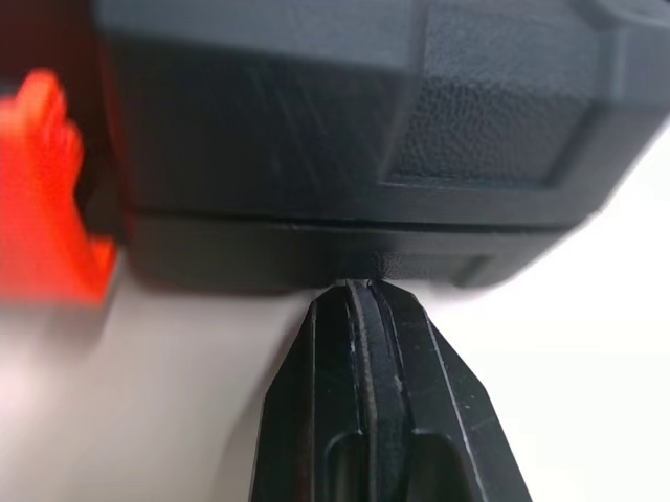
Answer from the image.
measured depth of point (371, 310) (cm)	6.9
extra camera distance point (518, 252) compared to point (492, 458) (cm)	3.1
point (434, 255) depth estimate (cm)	8.0
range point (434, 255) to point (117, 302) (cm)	6.6
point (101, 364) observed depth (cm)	8.1
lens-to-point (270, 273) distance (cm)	7.7
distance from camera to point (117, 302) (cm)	8.6
